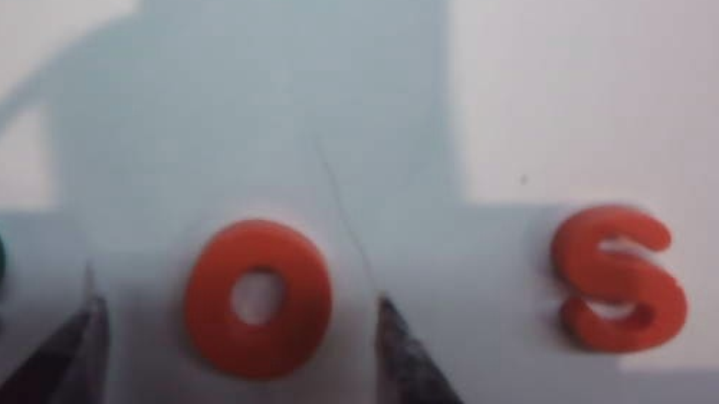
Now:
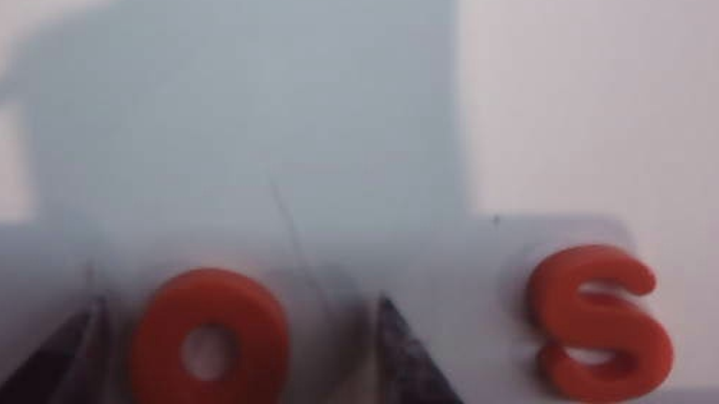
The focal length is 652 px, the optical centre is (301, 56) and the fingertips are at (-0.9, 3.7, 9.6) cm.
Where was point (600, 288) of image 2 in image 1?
[619, 244]
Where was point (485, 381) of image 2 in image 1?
[510, 336]
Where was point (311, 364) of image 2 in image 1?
[352, 307]
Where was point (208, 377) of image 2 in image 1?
[256, 321]
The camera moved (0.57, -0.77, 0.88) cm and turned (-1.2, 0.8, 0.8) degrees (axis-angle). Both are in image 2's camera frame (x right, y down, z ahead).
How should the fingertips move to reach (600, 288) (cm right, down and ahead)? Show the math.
In image 1: (619, 244)
Lens distortion: small
Without the rotation = (619, 244) rotated by (1.2, -0.8, -0.8) degrees = (608, 224)
Parallax in y = 224 − 288 = -64 px
Pixels from centre = 224 − 56 = 168 px
Depth = (focal length × move down − pixels from centre × move ahead) / parallax = (652 × (-0.77) − 168 × 0.88) / (-64) = (-502.04 − 147.84) / (-64) = -649.88 / (-64) = 10.2 cm
Right of the camera = (x − centre x) × depth / focal length = (600 − 301) × 10.2 / 652 = 4.7 cm
Down from the camera = (y − centre y) × depth / focal length = (288 − 56) × 10.2 / 652 = 3.6 cm
From the fingertips = (right, down, depth) − fingertips = (4.7, 3.6, 10.2) − (-0.9, 3.7, 9.6) = (5.6, -0.1, 0.6) cm
Would closing now pinch that exact spot? no
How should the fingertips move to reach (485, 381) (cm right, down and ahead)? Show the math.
In image 1: (510, 336)
Lens distortion: small
Without the rotation = (510, 336) rotated by (1.2, -0.8, -0.8) degrees = (502, 316)
Parallax in y = 316 − 381 = -65 px
Pixels from centre = 316 − 56 = 260 px
Depth = (focal length × move down − pixels from centre × move ahead) / parallax = (652 × (-0.77) − 260 × 0.88) / (-65) = (-502.04 − 228.8) / (-65) = -730.84 / (-65) = 11.2 cm
Right of the camera = (x − centre x) × depth / focal length = (485 − 301) × 11.2 / 652 = 3.2 cm
Down from the camera = (y − centre y) × depth / focal length = (381 − 56) × 11.2 / 652 = 5.6 cm
From the fingertips = (right, down, depth) − fingertips = (3.2, 5.6, 11.2) − (-0.9, 3.7, 9.6) = (4.1, 1.9, 1.6) cm
Would closing now pinch that exact spot? no
